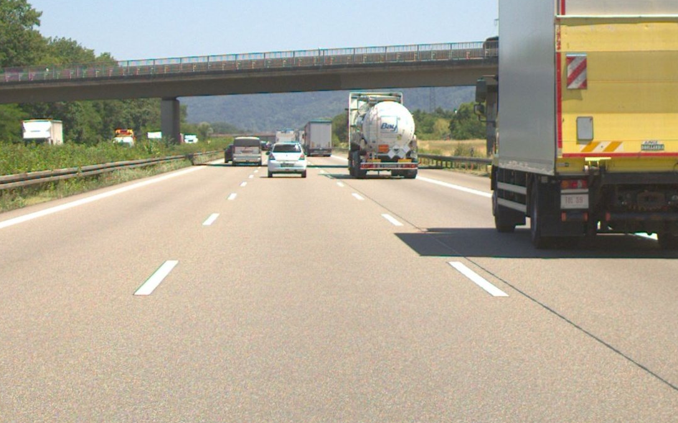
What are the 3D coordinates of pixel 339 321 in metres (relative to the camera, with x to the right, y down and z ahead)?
(0.01, 0.91, 17.81)

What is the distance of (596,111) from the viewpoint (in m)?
26.3

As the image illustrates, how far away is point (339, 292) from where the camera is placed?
2092cm

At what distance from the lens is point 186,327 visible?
17.1 metres

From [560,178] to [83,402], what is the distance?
18.6 meters

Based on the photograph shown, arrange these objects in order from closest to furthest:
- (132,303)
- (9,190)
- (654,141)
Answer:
(132,303)
(654,141)
(9,190)

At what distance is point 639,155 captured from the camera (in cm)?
2651

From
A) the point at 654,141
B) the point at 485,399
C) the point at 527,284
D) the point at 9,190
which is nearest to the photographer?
the point at 485,399

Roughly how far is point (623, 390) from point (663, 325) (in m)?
4.79

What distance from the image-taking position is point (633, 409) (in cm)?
1214

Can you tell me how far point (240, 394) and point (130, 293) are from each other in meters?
7.97

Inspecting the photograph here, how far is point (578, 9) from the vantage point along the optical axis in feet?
87.5

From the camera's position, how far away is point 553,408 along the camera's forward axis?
478 inches

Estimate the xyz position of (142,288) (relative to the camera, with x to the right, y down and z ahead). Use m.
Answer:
(-1.99, 0.78, 21.56)

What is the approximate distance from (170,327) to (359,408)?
5084 millimetres

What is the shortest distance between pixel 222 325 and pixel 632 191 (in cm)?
1123

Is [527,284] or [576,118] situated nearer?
[527,284]

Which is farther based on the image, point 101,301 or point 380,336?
point 101,301

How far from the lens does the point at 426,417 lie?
38.3 ft

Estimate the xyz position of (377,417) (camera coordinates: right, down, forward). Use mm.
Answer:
(210, 1119, 11727)

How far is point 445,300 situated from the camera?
20.1 meters

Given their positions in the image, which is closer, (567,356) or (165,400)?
(165,400)

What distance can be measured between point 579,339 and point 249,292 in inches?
209
